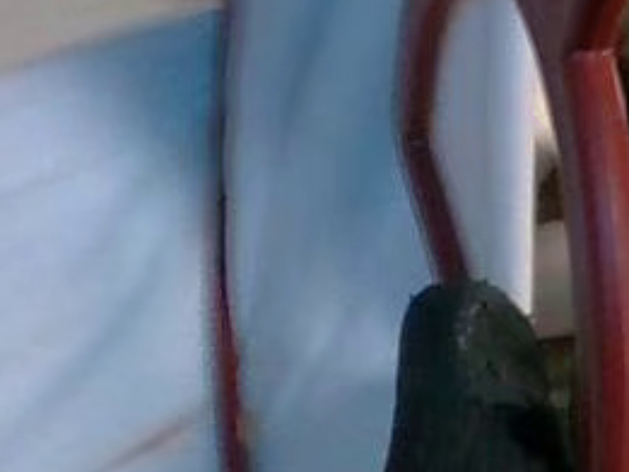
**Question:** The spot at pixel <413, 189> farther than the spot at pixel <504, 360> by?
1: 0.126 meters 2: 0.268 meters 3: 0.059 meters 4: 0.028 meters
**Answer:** 3: 0.059 meters

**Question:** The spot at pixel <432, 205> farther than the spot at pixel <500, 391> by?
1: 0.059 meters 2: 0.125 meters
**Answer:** 1: 0.059 meters

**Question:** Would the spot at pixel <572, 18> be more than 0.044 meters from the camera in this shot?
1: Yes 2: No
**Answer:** 1: Yes

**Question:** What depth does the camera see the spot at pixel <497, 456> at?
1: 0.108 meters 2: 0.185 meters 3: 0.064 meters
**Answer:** 3: 0.064 meters

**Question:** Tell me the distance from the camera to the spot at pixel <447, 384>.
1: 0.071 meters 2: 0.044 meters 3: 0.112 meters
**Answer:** 1: 0.071 meters

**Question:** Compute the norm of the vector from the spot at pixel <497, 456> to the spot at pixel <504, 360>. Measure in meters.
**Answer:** 0.012 meters

